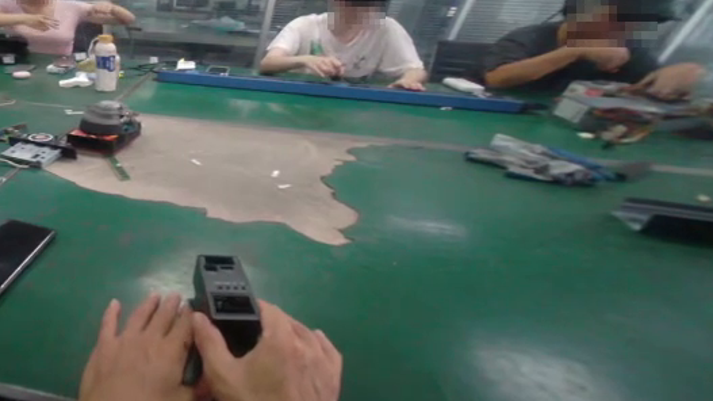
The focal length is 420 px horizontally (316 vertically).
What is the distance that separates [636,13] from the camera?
83.67 inches

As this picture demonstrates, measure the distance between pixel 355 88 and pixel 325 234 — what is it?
1048mm

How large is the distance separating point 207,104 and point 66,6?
1023 mm

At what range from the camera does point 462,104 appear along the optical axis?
5.501 ft

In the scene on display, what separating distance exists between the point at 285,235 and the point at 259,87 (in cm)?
102.3

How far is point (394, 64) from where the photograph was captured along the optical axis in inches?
77.86

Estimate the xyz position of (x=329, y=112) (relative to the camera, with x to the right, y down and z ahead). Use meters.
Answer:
(-0.082, -0.445, 1.729)

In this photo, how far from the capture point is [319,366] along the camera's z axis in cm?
34.8

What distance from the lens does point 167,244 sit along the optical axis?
51.3cm

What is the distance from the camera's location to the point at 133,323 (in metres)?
0.371

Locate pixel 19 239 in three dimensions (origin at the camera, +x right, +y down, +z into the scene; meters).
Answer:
(-0.386, 0.077, 0.419)

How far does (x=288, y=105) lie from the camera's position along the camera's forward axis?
5.614 ft

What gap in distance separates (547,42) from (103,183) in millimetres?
2162

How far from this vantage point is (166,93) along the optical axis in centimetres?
125.6

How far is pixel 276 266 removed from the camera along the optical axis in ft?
1.795

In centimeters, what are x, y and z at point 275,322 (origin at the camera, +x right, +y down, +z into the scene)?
(-6.1, 12.6, 35.7)

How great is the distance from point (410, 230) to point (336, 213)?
10.3cm
